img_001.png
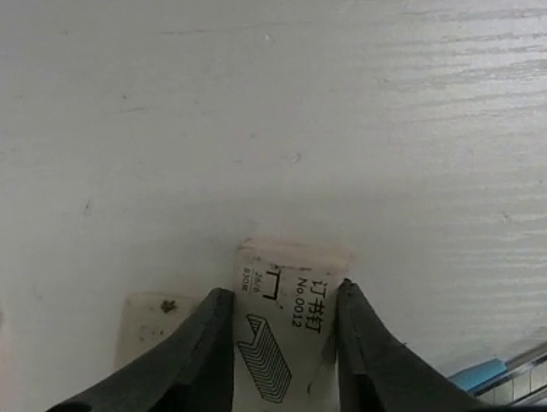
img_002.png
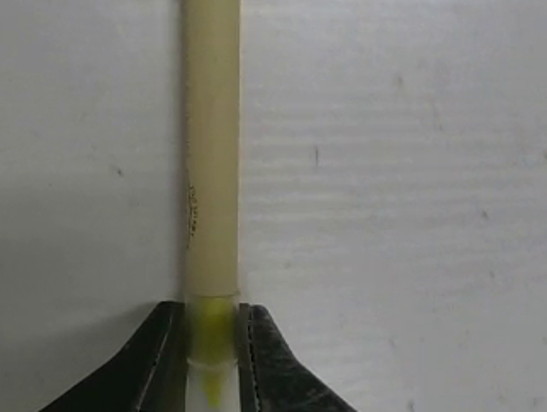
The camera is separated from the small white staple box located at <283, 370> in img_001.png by 14.3 cm.
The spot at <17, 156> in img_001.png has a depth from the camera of 17.5 cm.
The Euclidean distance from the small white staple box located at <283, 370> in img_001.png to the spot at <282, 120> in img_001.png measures 6.6 cm.
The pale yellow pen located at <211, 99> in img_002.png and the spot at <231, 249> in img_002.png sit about 3.3 cm from each other.
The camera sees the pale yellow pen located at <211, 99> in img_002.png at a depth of 14.2 cm.
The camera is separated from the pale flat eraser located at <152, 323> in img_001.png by 16.0 cm.
